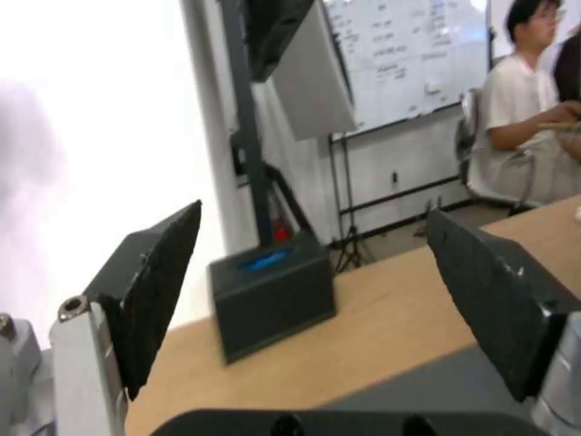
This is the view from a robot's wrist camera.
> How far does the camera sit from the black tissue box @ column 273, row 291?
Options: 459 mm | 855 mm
459 mm
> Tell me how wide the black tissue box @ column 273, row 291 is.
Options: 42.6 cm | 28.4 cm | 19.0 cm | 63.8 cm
19.0 cm
